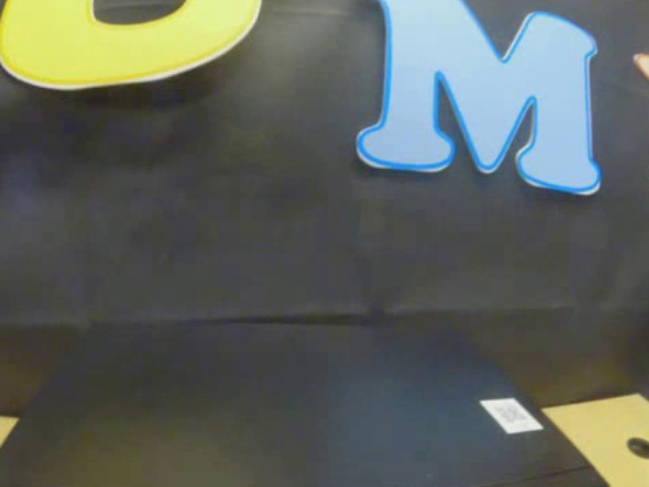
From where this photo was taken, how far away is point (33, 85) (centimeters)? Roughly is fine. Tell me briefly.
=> Approximately 36 centimeters.
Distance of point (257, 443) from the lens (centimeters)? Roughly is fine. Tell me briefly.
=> 20 centimeters, roughly.
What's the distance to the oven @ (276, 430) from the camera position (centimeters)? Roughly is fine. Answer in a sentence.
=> It's about 22 centimeters away.
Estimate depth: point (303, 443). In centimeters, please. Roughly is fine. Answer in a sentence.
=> It's roughly 21 centimeters from the lens.
